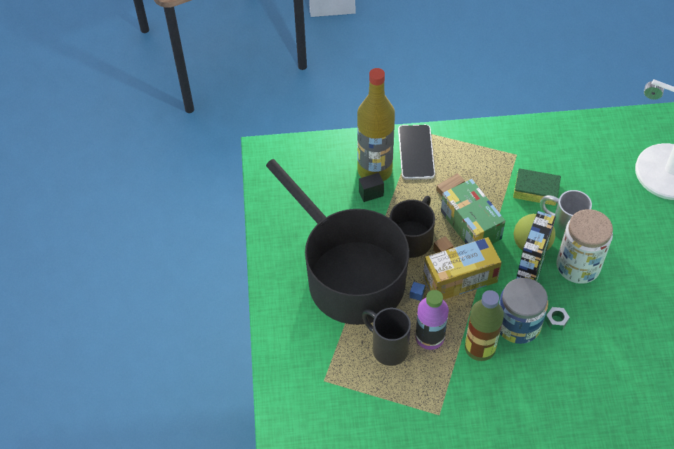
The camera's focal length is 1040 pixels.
distant one of the box at pixel (x=536, y=246), the point at (x=669, y=150): point at (x=669, y=150)
estimated depth of the mug at pixel (x=566, y=208) (feet): 7
the bottle at pixel (x=432, y=320) camera depth (feet): 6
the point at (x=387, y=78) depth from viewpoint (feet): 11
